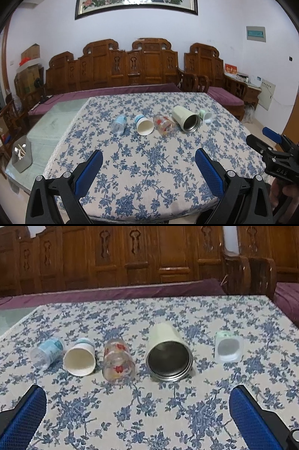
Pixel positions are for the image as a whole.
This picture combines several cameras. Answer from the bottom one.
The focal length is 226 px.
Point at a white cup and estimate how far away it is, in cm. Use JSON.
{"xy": [80, 359], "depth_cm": 47.9}
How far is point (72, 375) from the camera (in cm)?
49.0
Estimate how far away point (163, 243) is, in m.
1.450
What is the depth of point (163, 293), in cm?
128.5
